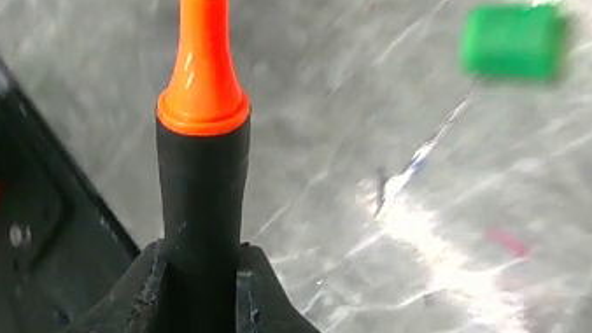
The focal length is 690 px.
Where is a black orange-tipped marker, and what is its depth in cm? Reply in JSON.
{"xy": [205, 104], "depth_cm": 11.5}
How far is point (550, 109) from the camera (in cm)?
24.5
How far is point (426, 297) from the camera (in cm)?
26.6
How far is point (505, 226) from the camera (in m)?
0.250
